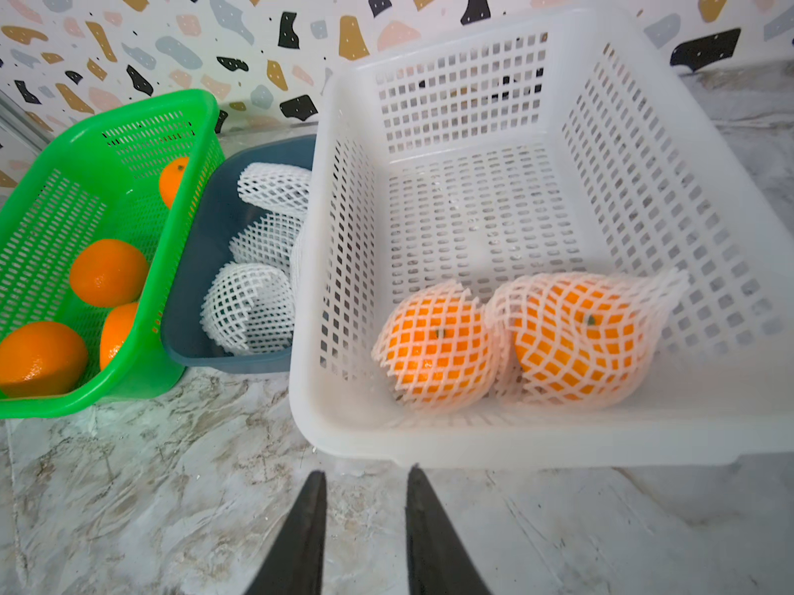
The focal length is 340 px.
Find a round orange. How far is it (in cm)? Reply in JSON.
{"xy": [39, 364], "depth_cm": 32.9}
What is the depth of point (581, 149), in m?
0.314
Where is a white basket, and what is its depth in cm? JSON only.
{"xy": [520, 148], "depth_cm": 36.8}
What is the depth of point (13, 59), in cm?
52.1
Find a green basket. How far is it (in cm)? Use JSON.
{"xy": [85, 195], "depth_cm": 47.1}
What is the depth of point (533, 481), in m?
0.236
